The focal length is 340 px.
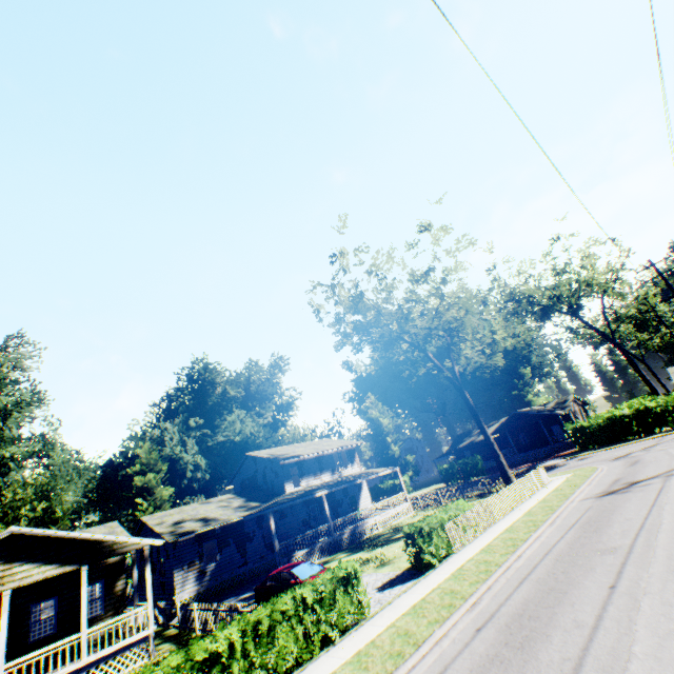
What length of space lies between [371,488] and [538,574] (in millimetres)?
50919

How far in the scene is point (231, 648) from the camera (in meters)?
8.91

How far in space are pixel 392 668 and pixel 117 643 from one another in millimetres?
13661

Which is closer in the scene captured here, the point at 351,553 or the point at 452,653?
the point at 452,653

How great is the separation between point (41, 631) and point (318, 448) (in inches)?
936

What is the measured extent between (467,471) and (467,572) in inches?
1485

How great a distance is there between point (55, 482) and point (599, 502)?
82.4 m

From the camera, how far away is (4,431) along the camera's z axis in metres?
39.0

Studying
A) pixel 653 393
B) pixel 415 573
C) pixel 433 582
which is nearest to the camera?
pixel 433 582

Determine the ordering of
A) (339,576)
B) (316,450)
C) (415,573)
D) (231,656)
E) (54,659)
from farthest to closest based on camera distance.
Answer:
(316,450) > (54,659) > (415,573) > (339,576) > (231,656)

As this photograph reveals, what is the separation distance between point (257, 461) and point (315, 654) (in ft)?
85.8

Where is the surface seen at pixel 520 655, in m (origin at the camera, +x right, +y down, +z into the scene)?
(3.99, 6.91, 7.31)

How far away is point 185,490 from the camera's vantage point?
46719 millimetres

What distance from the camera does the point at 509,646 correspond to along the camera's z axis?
25.5 feet

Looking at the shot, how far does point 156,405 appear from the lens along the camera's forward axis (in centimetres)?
5175

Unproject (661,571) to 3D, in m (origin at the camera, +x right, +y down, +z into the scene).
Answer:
(8.43, 6.08, 8.74)

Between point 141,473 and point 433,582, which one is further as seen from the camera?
point 141,473

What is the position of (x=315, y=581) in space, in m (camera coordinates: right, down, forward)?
(-0.72, 8.12, 11.17)

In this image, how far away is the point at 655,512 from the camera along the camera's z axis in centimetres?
1294

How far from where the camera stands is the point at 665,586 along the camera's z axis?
8062 millimetres

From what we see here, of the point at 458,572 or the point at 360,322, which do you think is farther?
the point at 360,322

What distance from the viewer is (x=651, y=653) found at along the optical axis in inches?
244

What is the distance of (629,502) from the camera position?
15.0 metres
